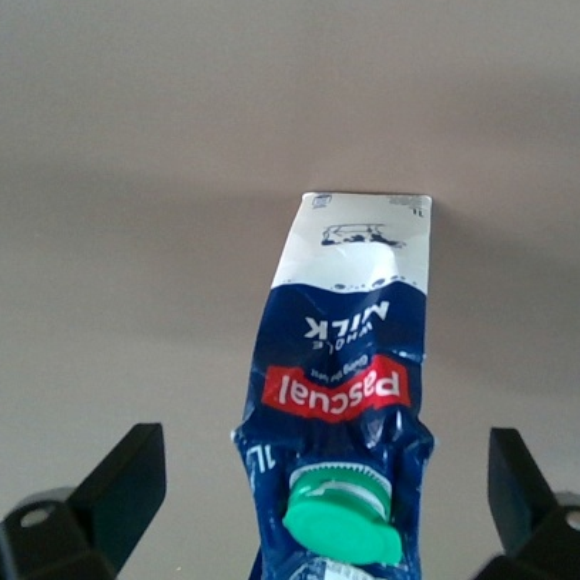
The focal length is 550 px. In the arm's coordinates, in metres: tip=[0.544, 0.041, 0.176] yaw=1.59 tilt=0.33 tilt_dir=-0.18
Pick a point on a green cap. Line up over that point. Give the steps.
Green cap: at (338, 516)
Going straight down, the gripper lands at: (332, 440)
Error right in the image ~ 0.003 m
Error up in the image ~ -0.010 m
Image right, in the arm's axes = (cos(yaw), sin(yaw)) = (cos(1.59), sin(1.59)) = (-0.019, 1.000)
Image up, in the arm's axes = (-sin(yaw), cos(yaw)) = (-1.000, -0.019)
Move = error right * image right + error up * image up = 0.003 * (-0.019, 1.000) + (-0.010) * (-1.000, -0.019) = (0.010, 0.003) m
Target = tip + move = (0.544, 0.041) + (0.010, 0.003) = (0.554, 0.044) m
Distance to move = sqrt(0.010**2 + 0.003**2) = 0.010 m
Lined up to begin with (within 0.02 m)? 0.010 < 0.02, so yes
